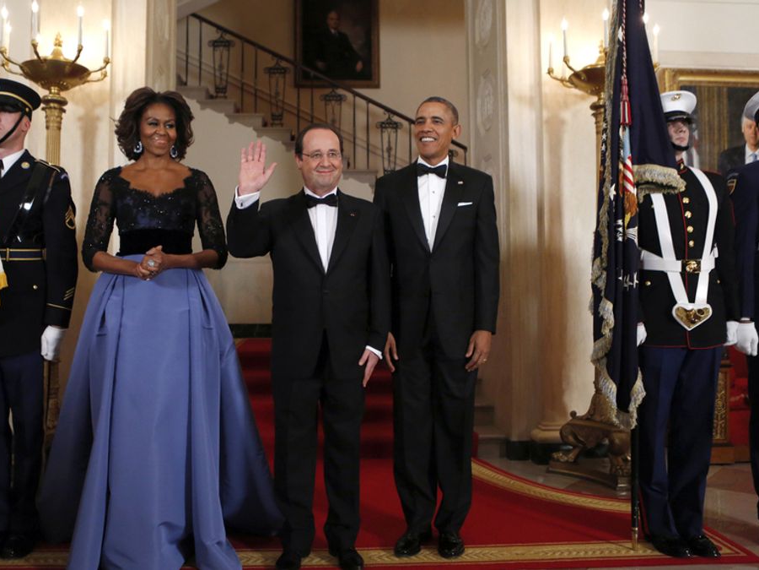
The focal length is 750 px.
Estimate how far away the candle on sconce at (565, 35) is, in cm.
453.1
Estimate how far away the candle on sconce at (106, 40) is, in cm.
441.4
